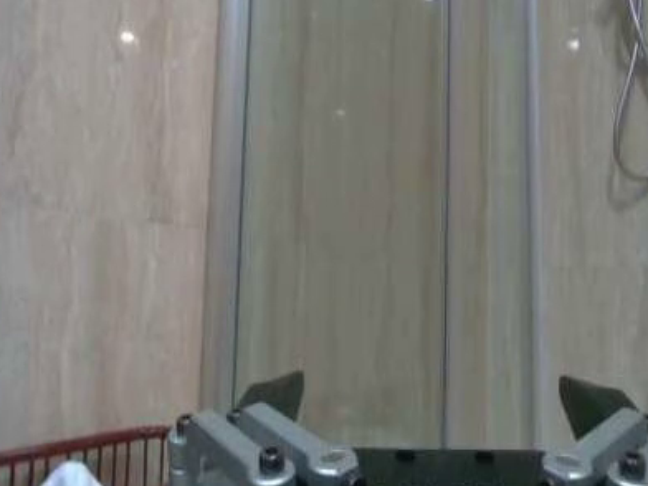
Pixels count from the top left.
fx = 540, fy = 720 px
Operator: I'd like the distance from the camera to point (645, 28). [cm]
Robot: Around 63.9 cm.
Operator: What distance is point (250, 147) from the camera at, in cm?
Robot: I'd estimate 57.6 cm.
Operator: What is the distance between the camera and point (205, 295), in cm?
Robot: About 57.9 cm.
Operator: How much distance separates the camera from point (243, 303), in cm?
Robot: It's 56.4 cm away.
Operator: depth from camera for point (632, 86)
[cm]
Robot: Approximately 64.6 cm.
